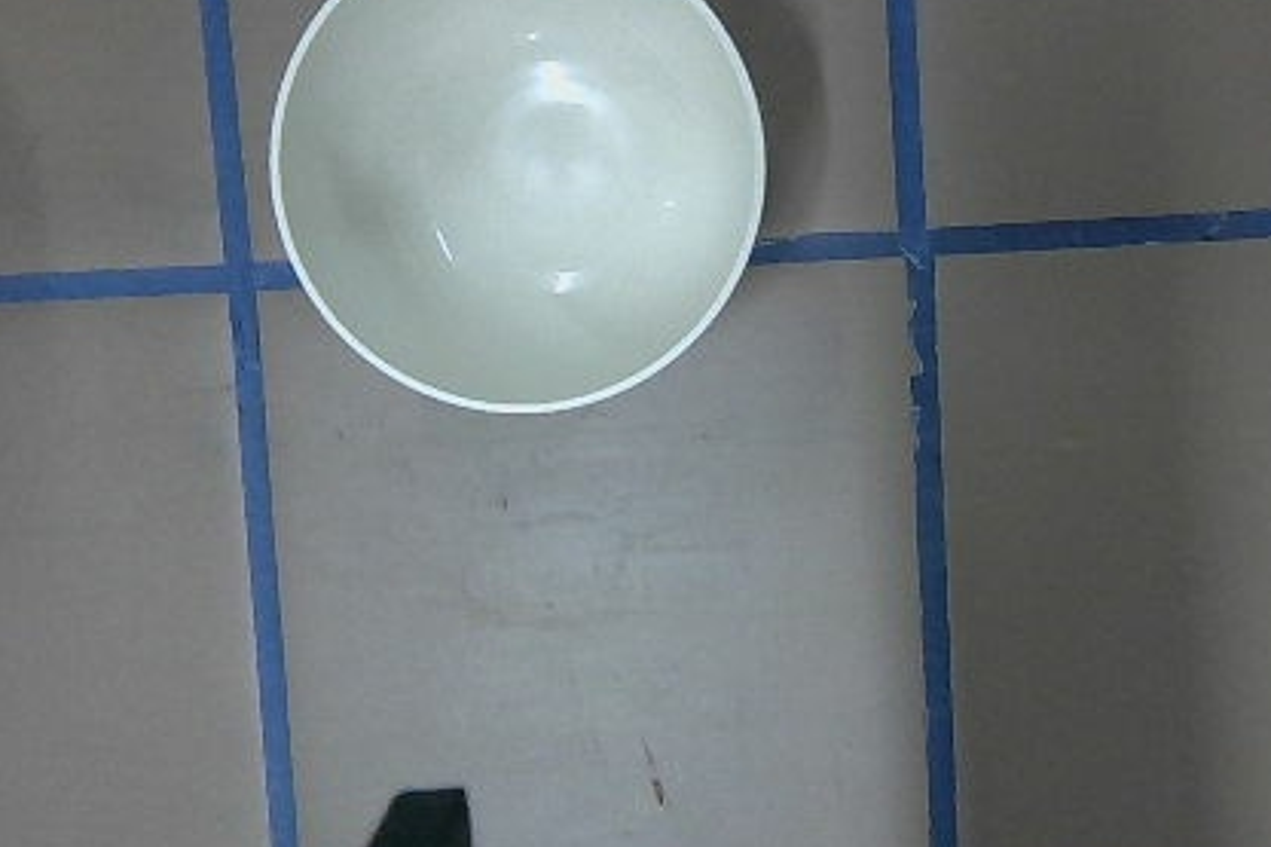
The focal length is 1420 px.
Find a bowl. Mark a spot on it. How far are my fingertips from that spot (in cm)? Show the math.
Where the fingertips would meet: pixel (897, 810), depth ~ 16.0 cm
Bowl: pixel (517, 142), depth ~ 49.1 cm
Ahead = object depth - fingertip depth = 49.1 - 16.0 = 33.1 cm
Right of the fingertips ~ -10.6 cm
Down from the fingertips ~ -11.3 cm
Total distance = sqrt(ahead**2 + right**2 + down**2) = sqrt(33.1**2 + (-10.6)**2 + (-11.3)**2) = 36.5 cm
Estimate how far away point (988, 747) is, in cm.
50.8
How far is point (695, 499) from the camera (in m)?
0.505
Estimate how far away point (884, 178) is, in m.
0.493
